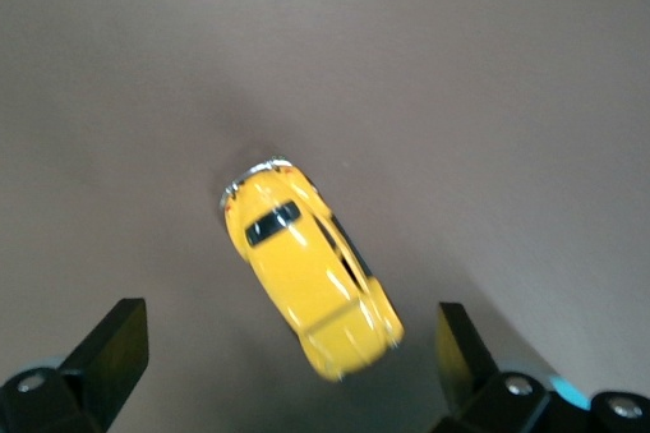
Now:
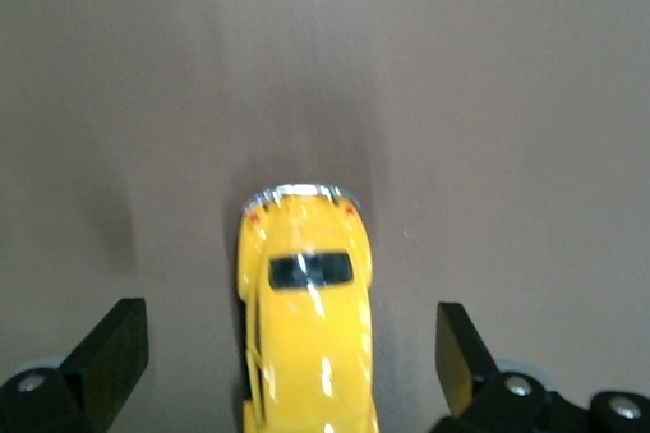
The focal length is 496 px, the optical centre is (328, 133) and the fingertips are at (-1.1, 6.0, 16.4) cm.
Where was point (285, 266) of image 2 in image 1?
[254, 229]
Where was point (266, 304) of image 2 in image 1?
[255, 260]
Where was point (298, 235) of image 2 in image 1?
[256, 204]
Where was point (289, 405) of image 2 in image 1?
[307, 318]
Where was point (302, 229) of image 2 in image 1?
[257, 199]
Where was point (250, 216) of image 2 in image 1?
[227, 207]
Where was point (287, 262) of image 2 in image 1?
[255, 226]
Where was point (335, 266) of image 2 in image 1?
[285, 214]
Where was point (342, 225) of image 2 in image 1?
[285, 183]
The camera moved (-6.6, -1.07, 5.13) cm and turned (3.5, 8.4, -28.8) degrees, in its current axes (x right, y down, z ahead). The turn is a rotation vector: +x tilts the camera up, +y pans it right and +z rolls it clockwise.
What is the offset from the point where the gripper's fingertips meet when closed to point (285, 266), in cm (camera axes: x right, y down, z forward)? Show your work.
Match in image 1: (254, 229)
Lens distortion: small
With the camera's turn undone = (254, 229) rotated by (-3.5, -8.4, 28.8) degrees = (132, 195)
Disparity in x = 132 - 285 = -153 px
Pixels from centre = 132 - 328 = -196 px
Depth = (focal length * move right - pixels from centre * move ahead) / disparity = (496 * (-6.6) - (-196) * 5.13) / (-153) = (-3273.6 - (-1005.48)) / (-153) = -2268.12 / (-153) = 14.8 cm
Right of the camera = (x - centre x) * depth / focal length = (285 - 328) * 14.8 / 496 = -1.3 cm
Down from the camera = (y - centre y) * depth / focal length = (266 - 133) * 14.8 / 496 = 4.0 cm
Offset = (right, down, depth) - fingertips = (-1.3, 4.0, 14.8) - (-1.1, 6.0, 16.4) = (-0.2, -2.0, -1.6) cm
Between the fingers? no
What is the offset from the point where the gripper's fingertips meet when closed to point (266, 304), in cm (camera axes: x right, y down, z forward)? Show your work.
Match in image 1: (255, 260)
Lens distortion: small
With the camera's turn undone = (255, 260) rotated by (-3.5, -8.4, 28.8) degrees = (116, 225)
Disparity in x = 116 - 266 = -150 px
Pixels from centre = 116 - 328 = -212 px
Depth = (focal length * move right - pixels from centre * move ahead) / disparity = (496 * (-6.6) - (-212) * 5.13) / (-150) = (-3273.6 - (-1087.56)) / (-150) = -2186.04 / (-150) = 14.6 cm
Right of the camera = (x - centre x) * depth / focal length = (266 - 328) * 14.6 / 496 = -1.8 cm
Down from the camera = (y - centre y) * depth / focal length = (304 - 133) * 14.6 / 496 = 5.0 cm
Offset = (right, down, depth) - fingertips = (-1.8, 5.0, 14.6) - (-1.1, 6.0, 16.4) = (-0.7, -1.0, -1.8) cm
Between the fingers? maybe
